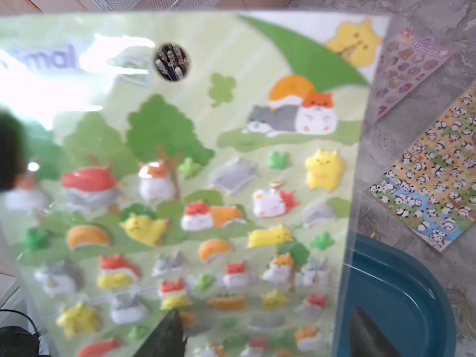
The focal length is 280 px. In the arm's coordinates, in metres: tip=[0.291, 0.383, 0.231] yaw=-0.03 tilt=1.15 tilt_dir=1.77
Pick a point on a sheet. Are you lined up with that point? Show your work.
Sheet: pixel (196, 180)
Spot straight below the gripper: (269, 324)
Offset right in the image ≈ 0.004 m
Offset up in the image ≈ 0.024 m
Image right, in the arm's axes = (cos(yaw), sin(yaw)) = (cos(-0.03), sin(-0.03)) = (1.000, -0.030)
Image up, in the arm's axes = (-sin(yaw), cos(yaw)) = (0.030, 1.000)
Move = offset right * image right + offset up * image up = 0.004 * (1.000, -0.030) + 0.024 * (0.030, 1.000) = (0.005, 0.024) m
New position = tip + move = (0.291, 0.383) + (0.005, 0.024) = (0.296, 0.407) m
Length of the move = sqrt(0.005^2 + 0.024^2) = 0.025 m
Lined up (within 0.02 m)? 0.025 >= 0.02, so no
